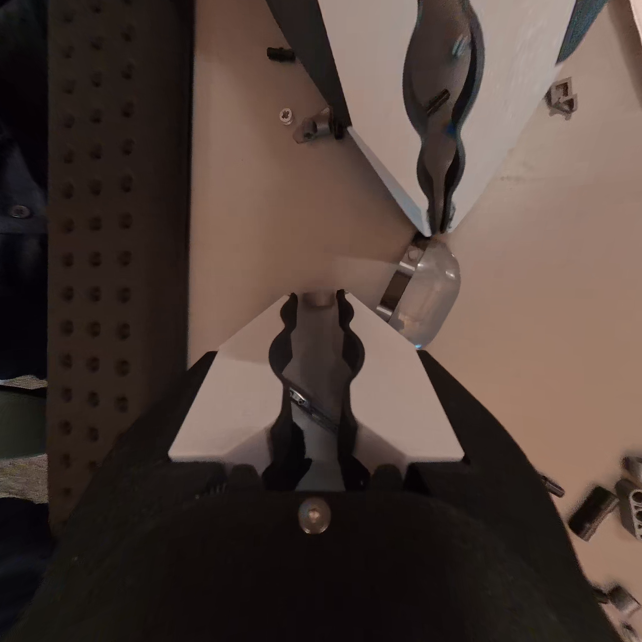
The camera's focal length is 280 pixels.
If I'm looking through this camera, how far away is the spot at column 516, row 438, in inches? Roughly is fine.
I'd say 5 in.
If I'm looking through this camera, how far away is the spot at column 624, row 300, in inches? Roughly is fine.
I'd say 5 in.
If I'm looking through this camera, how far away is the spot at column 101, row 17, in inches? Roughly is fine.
I'd say 7 in.
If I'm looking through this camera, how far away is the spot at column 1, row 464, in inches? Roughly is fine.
I'd say 50 in.
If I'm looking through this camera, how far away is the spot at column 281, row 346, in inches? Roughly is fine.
I'd say 4 in.
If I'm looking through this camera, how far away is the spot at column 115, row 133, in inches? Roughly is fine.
I'd say 6 in.
